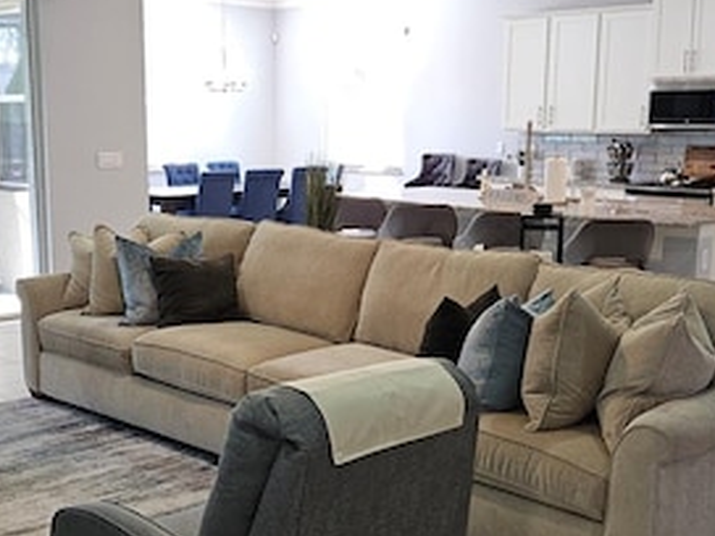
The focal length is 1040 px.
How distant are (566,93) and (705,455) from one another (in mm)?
6719

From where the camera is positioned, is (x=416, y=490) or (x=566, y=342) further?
(x=566, y=342)

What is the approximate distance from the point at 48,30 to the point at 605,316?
207 inches

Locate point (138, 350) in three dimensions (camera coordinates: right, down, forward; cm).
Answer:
(-94, 36, 444)

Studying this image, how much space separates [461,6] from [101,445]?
23.1 ft

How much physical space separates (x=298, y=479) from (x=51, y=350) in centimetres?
344

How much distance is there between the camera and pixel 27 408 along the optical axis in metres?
5.05

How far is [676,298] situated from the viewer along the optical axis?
10.7 feet

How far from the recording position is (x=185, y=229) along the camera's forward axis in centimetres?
519

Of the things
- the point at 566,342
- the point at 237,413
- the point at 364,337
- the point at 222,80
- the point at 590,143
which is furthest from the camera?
the point at 222,80

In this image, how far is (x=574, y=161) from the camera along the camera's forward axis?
31.6 feet

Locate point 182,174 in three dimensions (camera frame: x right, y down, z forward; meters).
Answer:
(-1.77, -0.94, 10.51)

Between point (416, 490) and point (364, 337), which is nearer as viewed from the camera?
point (416, 490)

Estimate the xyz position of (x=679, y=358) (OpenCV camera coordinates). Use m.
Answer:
(0.92, 0.26, 3.02)

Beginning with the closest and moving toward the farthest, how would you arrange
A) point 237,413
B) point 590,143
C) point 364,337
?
point 237,413
point 364,337
point 590,143

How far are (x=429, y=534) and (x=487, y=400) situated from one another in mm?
1075

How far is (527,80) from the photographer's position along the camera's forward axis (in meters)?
9.57

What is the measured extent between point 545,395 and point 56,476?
2.07 metres

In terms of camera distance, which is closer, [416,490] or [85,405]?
[416,490]

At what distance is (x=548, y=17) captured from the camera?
368 inches

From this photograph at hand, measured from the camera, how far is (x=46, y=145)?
7.39 m

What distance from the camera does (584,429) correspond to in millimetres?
3127

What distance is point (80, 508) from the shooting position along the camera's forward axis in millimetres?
2256
